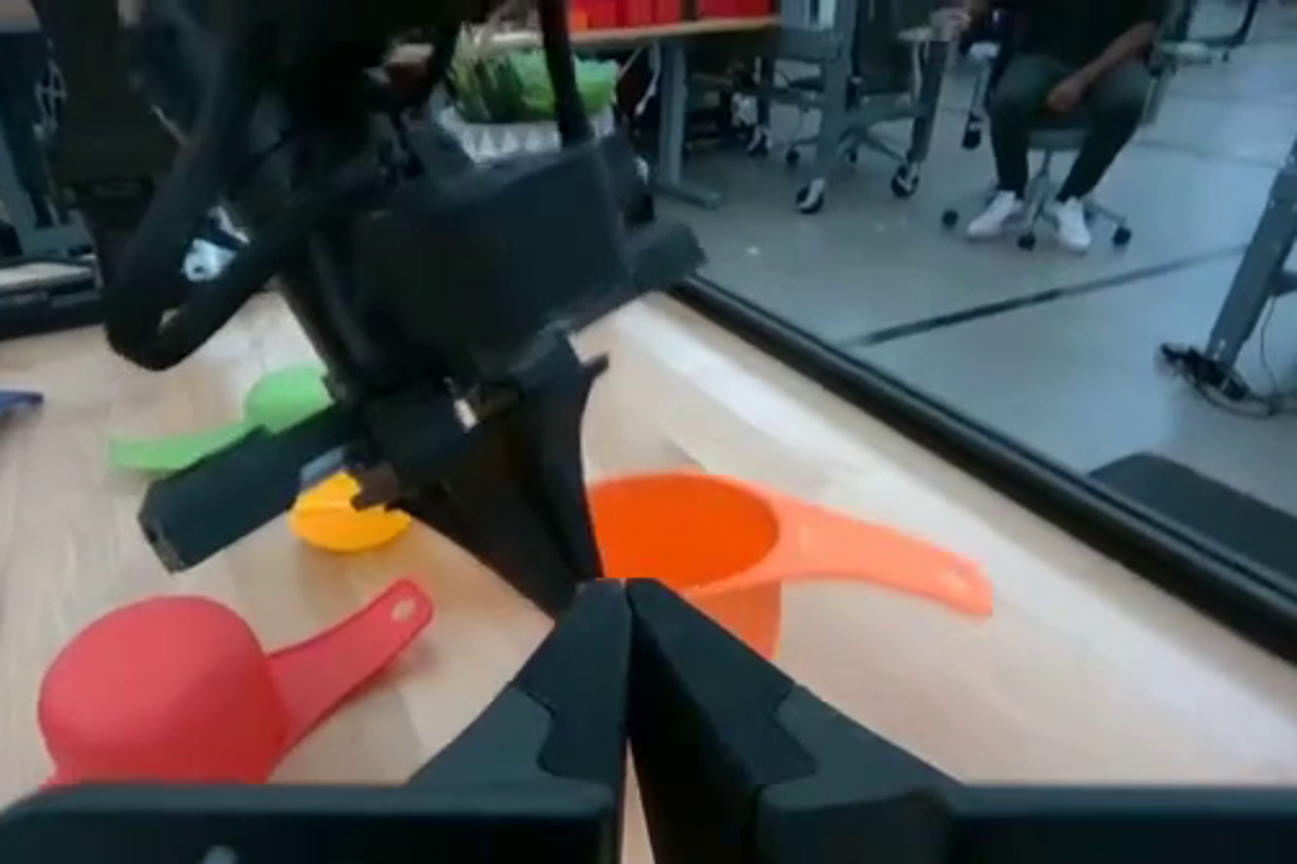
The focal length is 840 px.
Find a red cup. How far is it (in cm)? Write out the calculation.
Position in the image: (176, 707)
Edge pixels: (41, 701), (367, 679)
Apparent span = √((367 − 41)² + (701 − 679)²) = 327 px
True span ≈ 10.4 cm
Depth = focal length × true span / apparent span = 840 × 10.4 / 327 = 26.7 cm
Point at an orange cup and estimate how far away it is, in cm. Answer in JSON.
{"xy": [702, 532], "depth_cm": 29.5}
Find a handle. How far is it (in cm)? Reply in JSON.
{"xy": [318, 669], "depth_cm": 31.2}
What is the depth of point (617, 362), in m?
0.535
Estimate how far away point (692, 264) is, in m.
0.260
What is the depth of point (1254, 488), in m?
1.782
